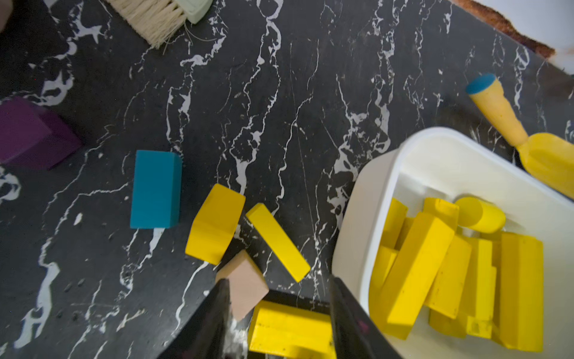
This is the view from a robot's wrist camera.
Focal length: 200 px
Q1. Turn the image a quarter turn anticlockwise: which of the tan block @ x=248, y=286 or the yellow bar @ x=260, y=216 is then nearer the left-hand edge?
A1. the yellow bar

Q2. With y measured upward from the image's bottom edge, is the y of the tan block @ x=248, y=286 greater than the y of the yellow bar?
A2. no

